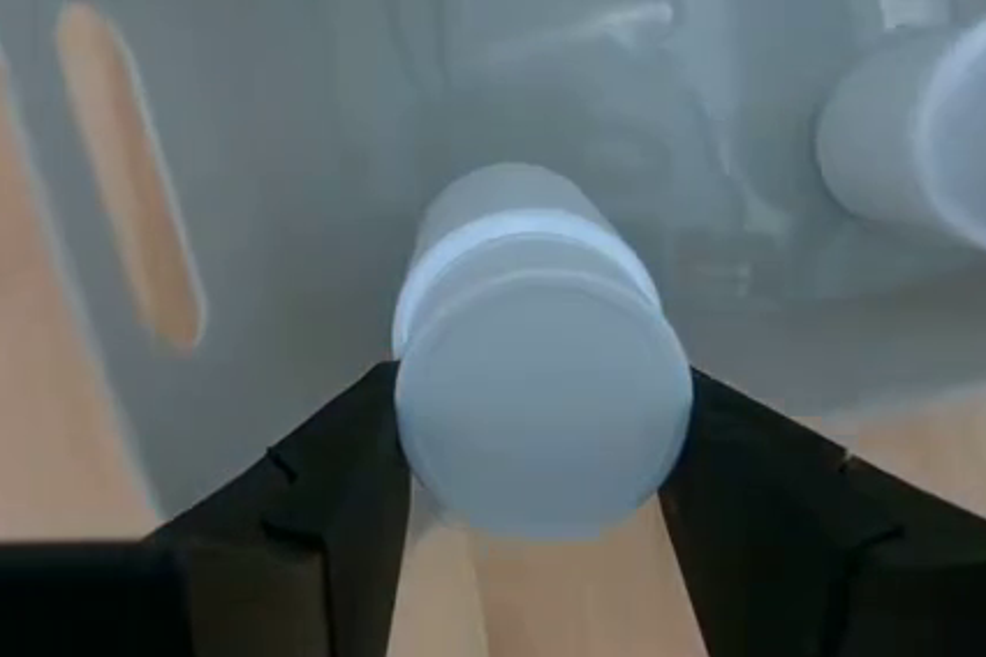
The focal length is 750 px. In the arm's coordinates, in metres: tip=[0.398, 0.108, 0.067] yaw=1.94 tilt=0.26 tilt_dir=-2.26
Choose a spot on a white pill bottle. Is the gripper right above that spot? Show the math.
White pill bottle: at (538, 343)
Where the gripper would land: (526, 390)
Gap right in the picture ≈ 0.002 m
Gap up in the picture ≈ 0.013 m
Picture right, in the arm's axes = (cos(yaw), sin(yaw)) = (cos(1.94), sin(1.94)) = (-0.361, 0.933)
Picture up, in the arm's axes = (-sin(yaw), cos(yaw)) = (-0.933, -0.361)
Move = gap right · picture right + gap up · picture up = 0.002 · (-0.361, 0.933) + 0.013 · (-0.933, -0.361) = (-0.013, -0.003) m
Goal = tip + move = (0.398, 0.108) + (-0.013, -0.003) = (0.385, 0.105) m
Length of the move = √((-0.013)² + (-0.003)²) = 0.013 m
Lined up (within 0.02 m)? 0.013 < 0.02, so yes
